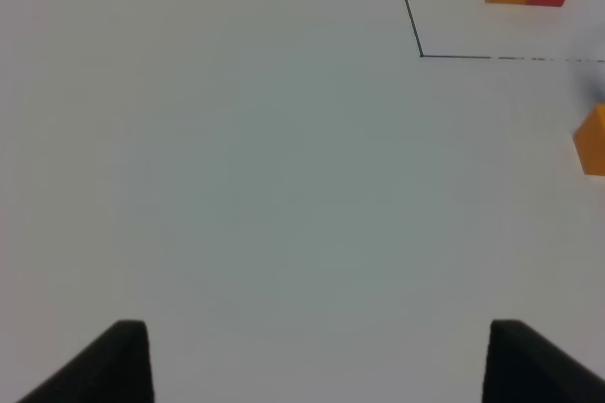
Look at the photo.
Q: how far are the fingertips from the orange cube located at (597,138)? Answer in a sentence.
The orange cube located at (597,138) is located 405 mm from the end effector's fingertips.
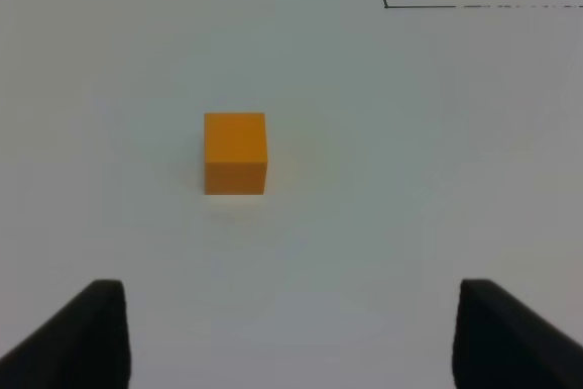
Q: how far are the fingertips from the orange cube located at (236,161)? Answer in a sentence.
The orange cube located at (236,161) is located 257 mm from the end effector's fingertips.
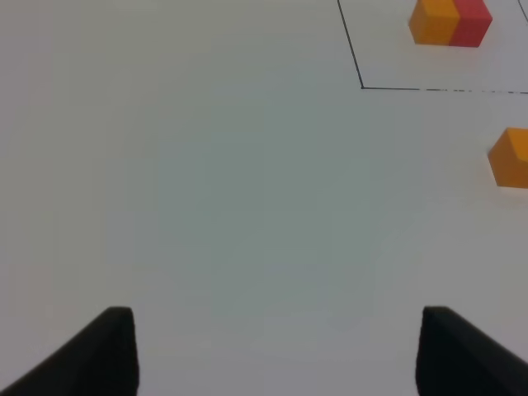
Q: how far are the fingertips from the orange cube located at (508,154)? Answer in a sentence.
The orange cube located at (508,154) is located 404 mm from the end effector's fingertips.
